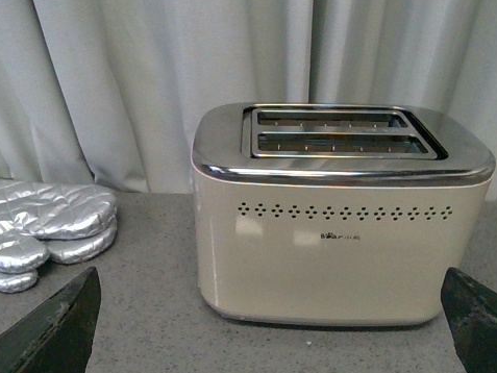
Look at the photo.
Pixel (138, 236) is zero centimetres above the counter.
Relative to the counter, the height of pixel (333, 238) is twelve centimetres.
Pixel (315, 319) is two centimetres above the counter.
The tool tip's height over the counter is twenty-six centimetres.
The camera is thirty-three centimetres above the counter.
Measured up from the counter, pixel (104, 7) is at twenty-six centimetres.
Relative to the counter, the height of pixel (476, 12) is twenty-five centimetres.
